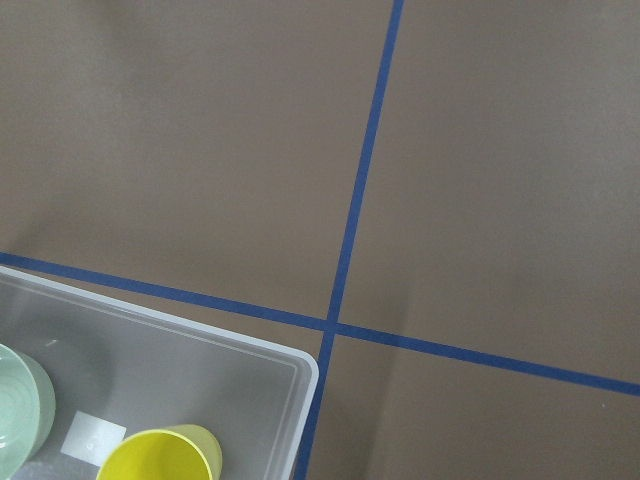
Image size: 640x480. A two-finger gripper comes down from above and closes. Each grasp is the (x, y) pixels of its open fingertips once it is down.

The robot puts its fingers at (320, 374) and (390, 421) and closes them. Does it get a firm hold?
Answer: No

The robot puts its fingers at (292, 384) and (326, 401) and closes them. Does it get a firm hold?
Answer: Yes

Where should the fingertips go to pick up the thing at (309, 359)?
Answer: [[294, 375], [329, 359]]

